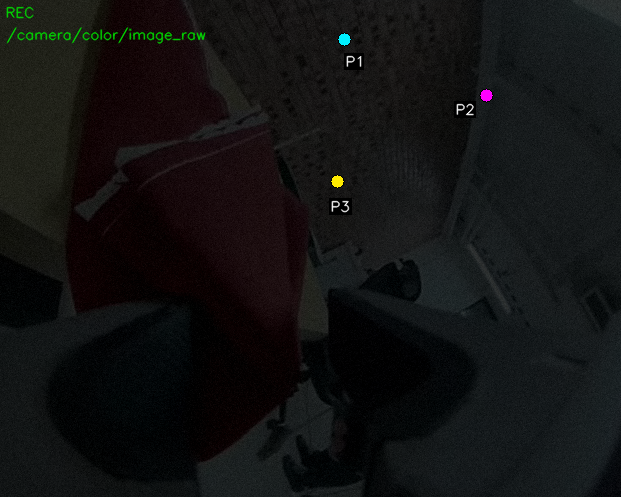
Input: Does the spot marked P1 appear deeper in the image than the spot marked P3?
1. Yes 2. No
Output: 2. No
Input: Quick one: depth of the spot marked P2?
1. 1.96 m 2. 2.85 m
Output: 1. 1.96 m
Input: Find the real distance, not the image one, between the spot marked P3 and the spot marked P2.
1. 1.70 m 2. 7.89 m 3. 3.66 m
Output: 1. 1.70 m
